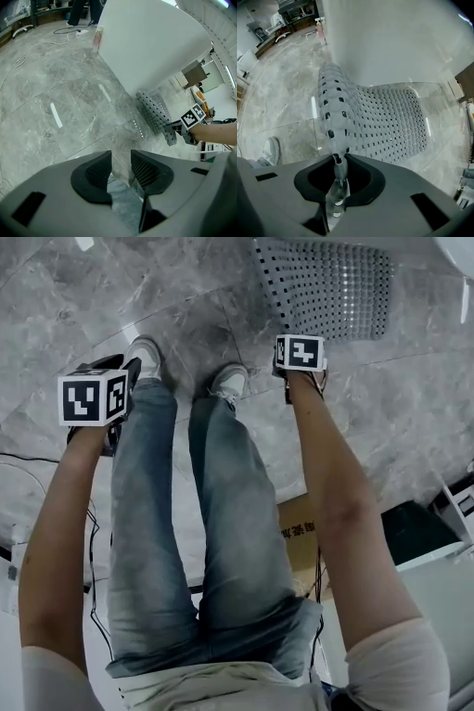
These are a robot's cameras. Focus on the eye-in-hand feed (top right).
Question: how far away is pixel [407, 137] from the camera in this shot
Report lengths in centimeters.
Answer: approximately 31.0 centimeters

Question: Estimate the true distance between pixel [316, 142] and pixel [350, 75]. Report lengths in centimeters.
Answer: approximately 31.8 centimeters

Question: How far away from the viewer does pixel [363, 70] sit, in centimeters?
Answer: approximately 24.6 centimeters

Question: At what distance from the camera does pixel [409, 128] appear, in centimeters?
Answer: approximately 32.2 centimeters

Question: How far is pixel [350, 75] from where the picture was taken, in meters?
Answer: approximately 0.262 meters

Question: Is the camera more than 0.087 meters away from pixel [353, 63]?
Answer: yes

